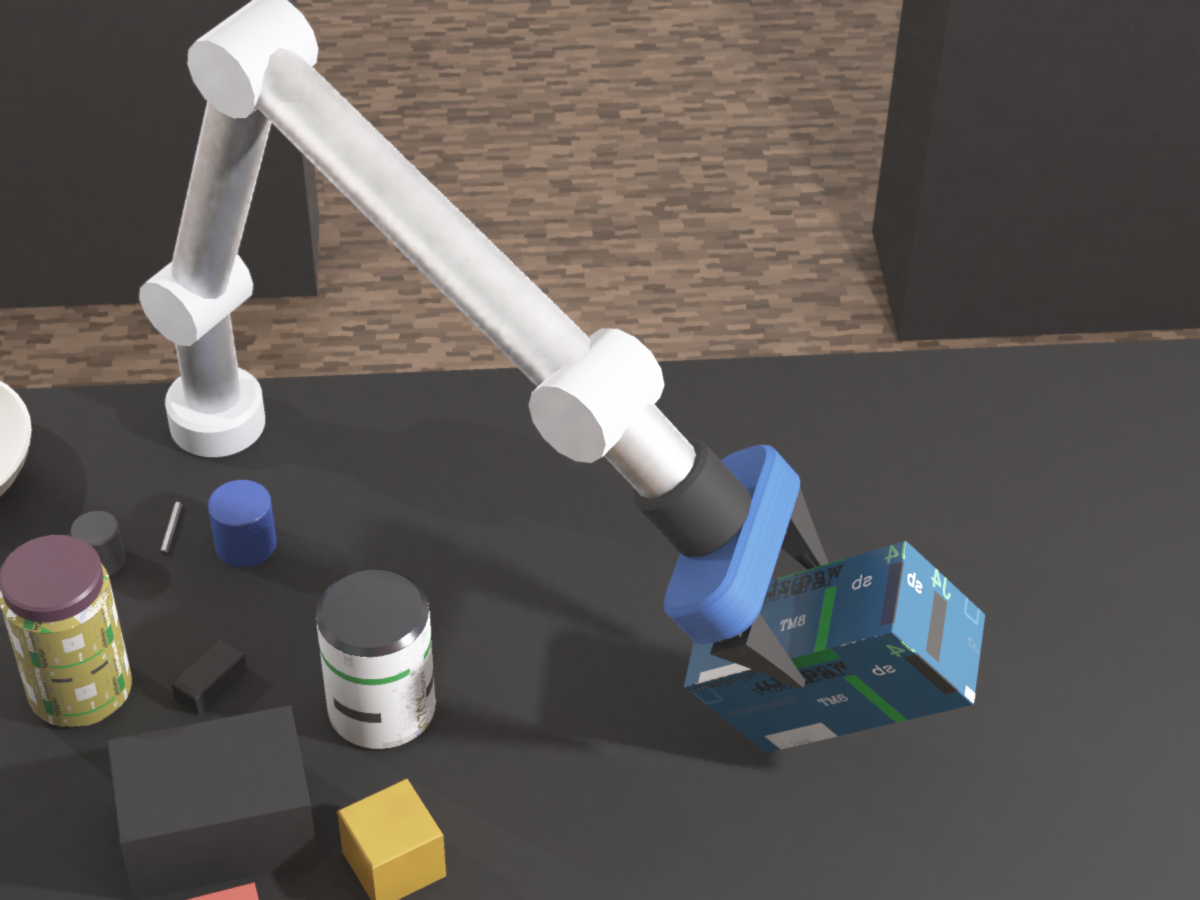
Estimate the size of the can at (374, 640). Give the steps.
Physical size: about 12.6 cm
Opposite edges: (369, 569), (382, 748)
Size in the image = sqrt((382 - 369)^2 + (748 - 569)^2) = 179 px
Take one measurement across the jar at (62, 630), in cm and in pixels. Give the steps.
Physical size: about 6.9 cm
Opposite edges: (12, 644), (117, 617)
Size in the image = sqrt((117 - 12)^2 + (644 - 617)^2) = 108 px
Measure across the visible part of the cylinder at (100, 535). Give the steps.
Physical size: about 4.5 cm
Opposite edges: (82, 515), (124, 560)
Size in the image = sqrt((124 - 82)^2 + (560 - 515)^2) = 62 px
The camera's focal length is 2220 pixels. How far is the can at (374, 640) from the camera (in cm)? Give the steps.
Distance = focal length * physical size / size in the image = 2220 * 12.6 / 179 = 156.3 cm
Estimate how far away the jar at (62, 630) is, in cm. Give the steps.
Distance = focal length * physical size / size in the image = 2220 * 6.9 / 108 = 141.8 cm
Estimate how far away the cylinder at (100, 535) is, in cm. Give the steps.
Distance = focal length * physical size / size in the image = 2220 * 4.5 / 62 = 161.1 cm
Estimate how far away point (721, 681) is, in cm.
142.1
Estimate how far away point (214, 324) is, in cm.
160.8
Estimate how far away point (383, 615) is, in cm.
145.1
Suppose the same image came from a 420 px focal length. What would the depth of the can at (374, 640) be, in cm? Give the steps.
Distance = focal length * physical size / size in the image = 420 * 12.6 / 179 = 29.6 cm
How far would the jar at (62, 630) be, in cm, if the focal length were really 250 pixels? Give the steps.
Distance = focal length * physical size / size in the image = 250 * 6.9 / 108 = 16.0 cm
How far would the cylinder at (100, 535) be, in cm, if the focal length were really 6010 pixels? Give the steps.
Distance = focal length * physical size / size in the image = 6010 * 4.5 / 62 = 436.2 cm
